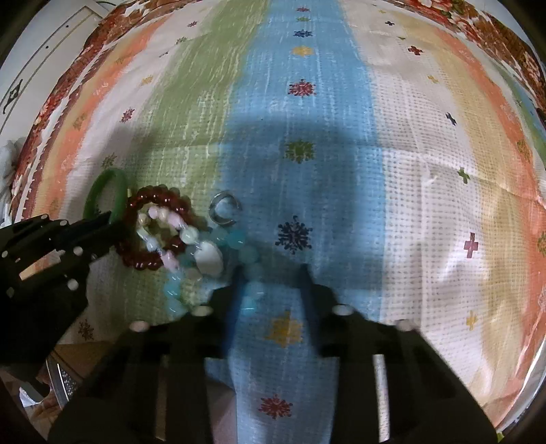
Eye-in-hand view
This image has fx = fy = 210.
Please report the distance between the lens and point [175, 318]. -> Depth: 4.8 in.
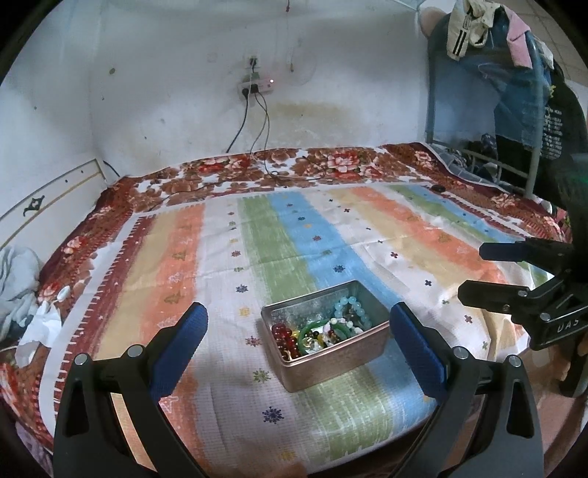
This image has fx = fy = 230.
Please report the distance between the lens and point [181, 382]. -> Depth: 8.5 in.
